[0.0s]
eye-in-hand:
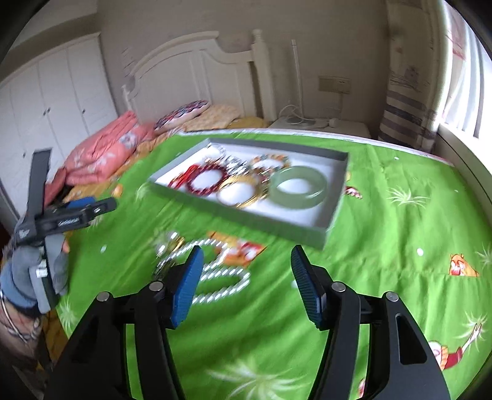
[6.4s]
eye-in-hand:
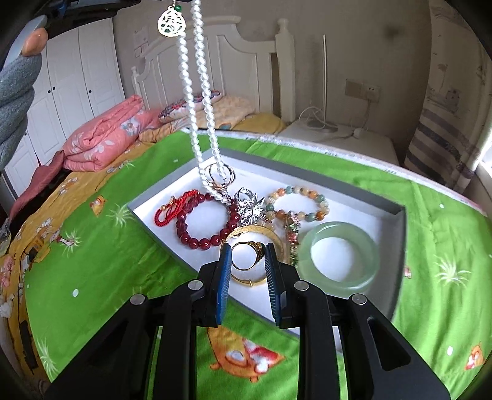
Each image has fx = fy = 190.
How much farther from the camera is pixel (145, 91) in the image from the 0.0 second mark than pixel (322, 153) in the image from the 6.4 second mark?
97.8 centimetres
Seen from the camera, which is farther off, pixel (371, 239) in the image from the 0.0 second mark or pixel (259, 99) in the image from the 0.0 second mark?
pixel (259, 99) in the image from the 0.0 second mark
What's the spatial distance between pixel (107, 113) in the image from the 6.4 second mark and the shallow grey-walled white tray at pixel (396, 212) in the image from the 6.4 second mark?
130.7 centimetres
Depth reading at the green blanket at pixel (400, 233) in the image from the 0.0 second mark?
16.3 centimetres
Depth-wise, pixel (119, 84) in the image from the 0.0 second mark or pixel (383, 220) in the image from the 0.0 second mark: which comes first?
pixel (383, 220) in the image from the 0.0 second mark
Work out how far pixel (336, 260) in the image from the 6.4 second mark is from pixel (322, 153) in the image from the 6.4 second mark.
21.7 centimetres
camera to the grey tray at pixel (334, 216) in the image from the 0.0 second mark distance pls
16.6 centimetres
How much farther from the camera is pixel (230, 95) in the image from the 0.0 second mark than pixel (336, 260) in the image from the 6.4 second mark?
89.7 centimetres
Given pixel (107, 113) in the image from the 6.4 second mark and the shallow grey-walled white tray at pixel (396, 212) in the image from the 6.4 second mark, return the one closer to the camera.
the shallow grey-walled white tray at pixel (396, 212) in the image from the 6.4 second mark
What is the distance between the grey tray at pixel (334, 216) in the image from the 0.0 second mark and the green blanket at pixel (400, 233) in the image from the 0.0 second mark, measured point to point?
9.6 centimetres
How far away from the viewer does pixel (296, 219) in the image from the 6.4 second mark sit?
18.6 centimetres
